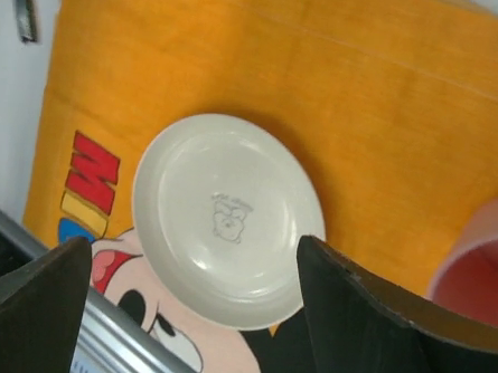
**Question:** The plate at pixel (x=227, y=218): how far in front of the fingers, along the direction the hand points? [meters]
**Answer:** 0.157 meters

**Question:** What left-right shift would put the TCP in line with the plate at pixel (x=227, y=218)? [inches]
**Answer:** 1.0 inches right

